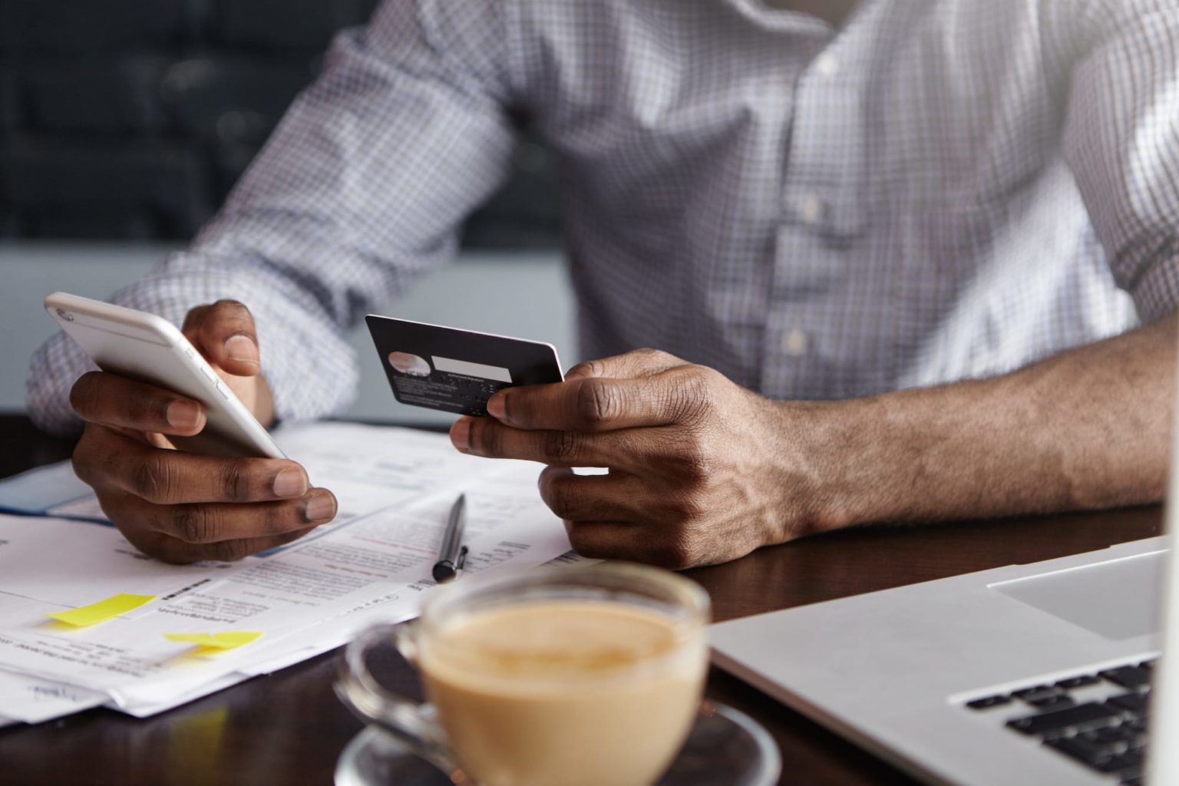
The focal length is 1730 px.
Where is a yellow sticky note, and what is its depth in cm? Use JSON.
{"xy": [101, 609], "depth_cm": 72.6}
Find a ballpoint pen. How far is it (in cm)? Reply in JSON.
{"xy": [453, 543], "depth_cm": 78.7}
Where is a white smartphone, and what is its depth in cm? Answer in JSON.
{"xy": [163, 370], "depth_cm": 77.5}
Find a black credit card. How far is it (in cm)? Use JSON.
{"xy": [457, 363], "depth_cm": 75.9}
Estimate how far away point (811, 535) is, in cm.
82.9
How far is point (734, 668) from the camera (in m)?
0.65
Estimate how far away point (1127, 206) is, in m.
0.97
